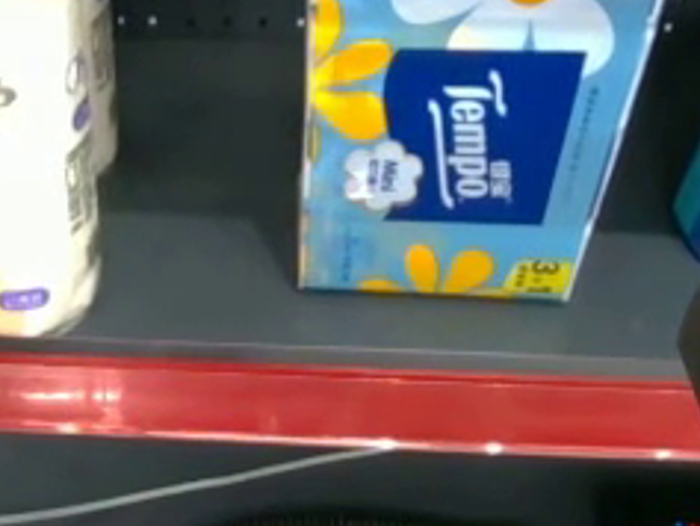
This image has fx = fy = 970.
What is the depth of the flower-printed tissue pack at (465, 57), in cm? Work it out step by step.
Actual size ≈ 13.2 cm
Endpoints: (308, 55), (645, 61)
Apparent size = √((645 - 308)² + (61 - 55)²) = 337 px
Distance = focal length × actual size / apparent size = 970 × 13.2 / 337 = 38.0 cm
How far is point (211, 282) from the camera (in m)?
0.492
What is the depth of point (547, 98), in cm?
39.6
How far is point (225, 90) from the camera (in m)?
0.603
